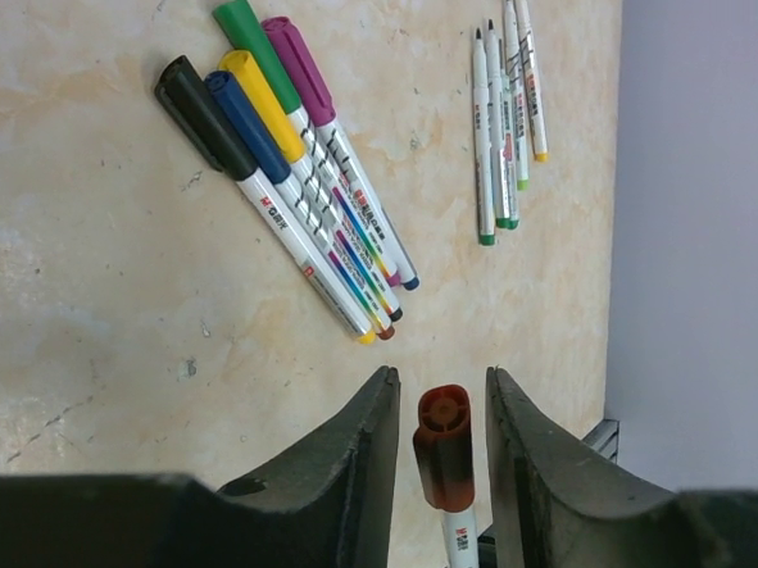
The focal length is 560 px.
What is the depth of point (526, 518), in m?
0.077
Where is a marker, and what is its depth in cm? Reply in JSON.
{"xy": [181, 92], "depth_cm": 17.1}
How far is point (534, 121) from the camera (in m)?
0.432
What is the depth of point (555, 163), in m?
0.495
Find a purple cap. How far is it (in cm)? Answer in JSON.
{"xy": [282, 32], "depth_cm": 20.0}
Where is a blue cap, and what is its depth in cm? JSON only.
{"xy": [222, 83], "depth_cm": 18.3}
